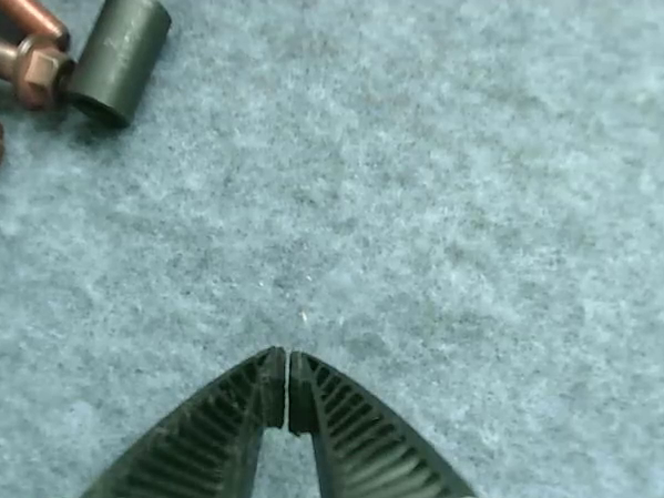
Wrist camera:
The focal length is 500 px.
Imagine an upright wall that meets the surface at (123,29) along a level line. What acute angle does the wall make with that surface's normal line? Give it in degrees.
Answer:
Approximately 16 deg.
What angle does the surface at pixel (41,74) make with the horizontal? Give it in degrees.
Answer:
Approximately 23 deg.
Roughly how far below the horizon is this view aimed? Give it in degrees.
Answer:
Approximately 79 deg.
